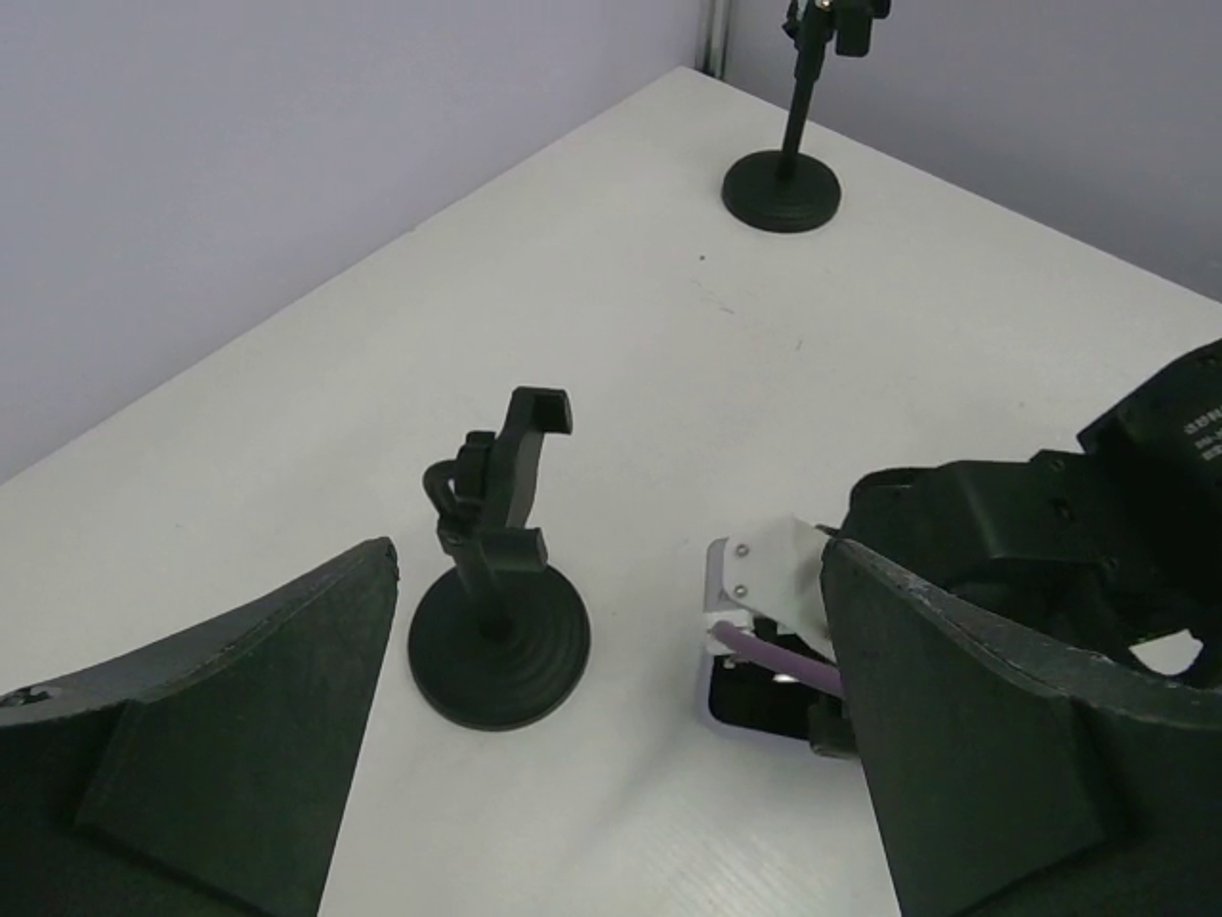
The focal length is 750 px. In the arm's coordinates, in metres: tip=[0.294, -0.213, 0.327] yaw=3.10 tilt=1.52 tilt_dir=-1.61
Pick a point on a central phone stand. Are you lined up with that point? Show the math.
Central phone stand: at (499, 640)
Where the gripper would land if it went straight down: (609, 847)
Error right in the image ≈ -0.068 m
Error up in the image ≈ 0.111 m
Image right, in the arm's axes = (cos(yaw), sin(yaw)) = (cos(3.10), sin(3.10)) = (-0.999, 0.042)
Image up, in the arm's axes = (-sin(yaw), cos(yaw)) = (-0.042, -0.999)
Move = error right × image right + error up × image up = -0.068 × (-0.999, 0.042) + 0.111 × (-0.042, -0.999) = (0.063, -0.114) m
Goal = tip + move = (0.294, -0.213) + (0.063, -0.114) = (0.357, -0.327) m
Length of the move = √(0.063² + (-0.114)²) = 0.130 m
Lined up (within 0.02 m)? 0.130 ≥ 0.02, so no
